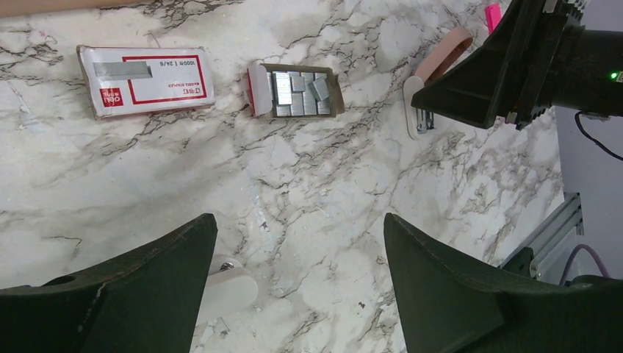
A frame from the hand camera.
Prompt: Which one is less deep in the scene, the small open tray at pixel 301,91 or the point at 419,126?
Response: the small open tray at pixel 301,91

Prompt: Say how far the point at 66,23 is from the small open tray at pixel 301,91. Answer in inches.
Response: about 6.0 inches

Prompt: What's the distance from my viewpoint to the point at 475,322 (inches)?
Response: about 2.6 inches

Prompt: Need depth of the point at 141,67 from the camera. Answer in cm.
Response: about 18.4 centimetres

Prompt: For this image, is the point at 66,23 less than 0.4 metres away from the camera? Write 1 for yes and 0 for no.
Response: 1

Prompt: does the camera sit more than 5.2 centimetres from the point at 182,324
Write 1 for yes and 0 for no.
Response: 1

